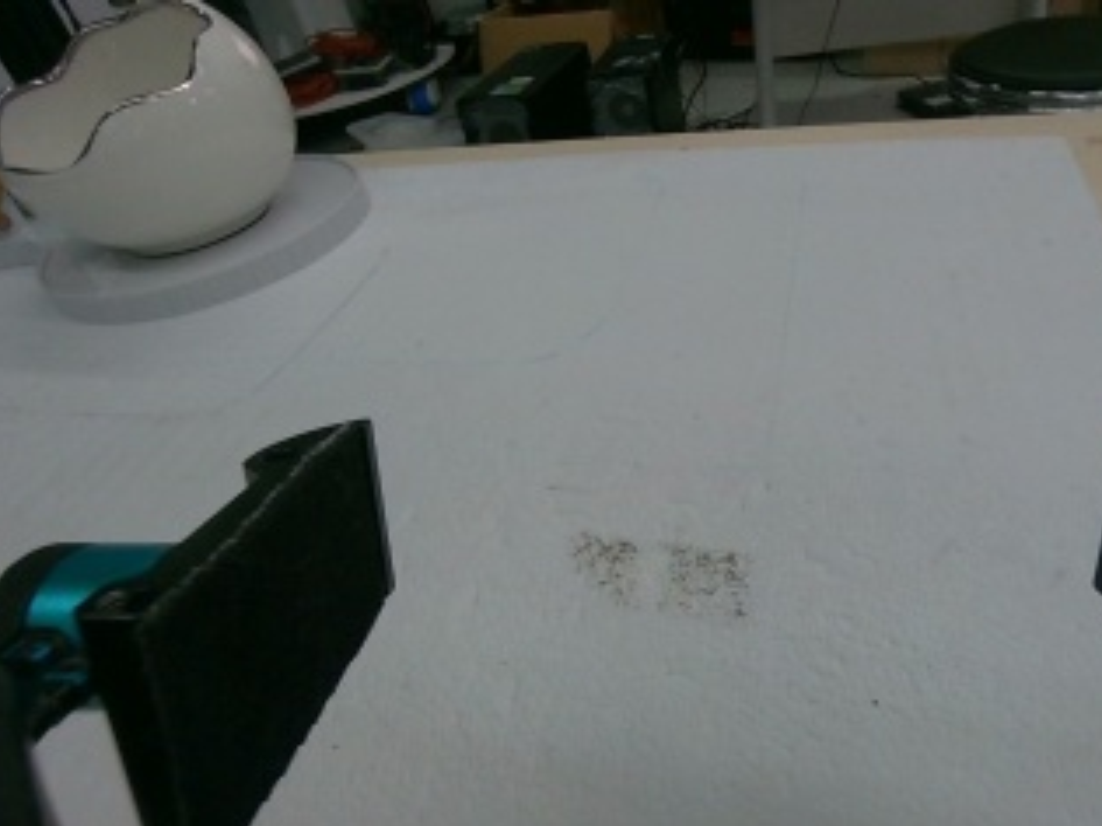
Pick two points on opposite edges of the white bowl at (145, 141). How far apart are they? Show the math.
Actual span ≈ 12.6 cm
Edge pixels: (22, 199), (276, 72)
Span in pixels = √((276 - 22)² + (199 - 72)²) = 284 px
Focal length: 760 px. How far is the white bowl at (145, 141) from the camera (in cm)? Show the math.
Depth = focal length × actual span / span in pixels = 760 × 12.6 / 284 = 33.7 cm
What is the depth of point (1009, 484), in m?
0.213
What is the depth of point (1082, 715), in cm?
16.2
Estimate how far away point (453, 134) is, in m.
2.488
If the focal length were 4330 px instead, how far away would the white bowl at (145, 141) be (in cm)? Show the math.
Depth = focal length × actual span / span in pixels = 4330 × 12.6 / 284 = 192.1 cm
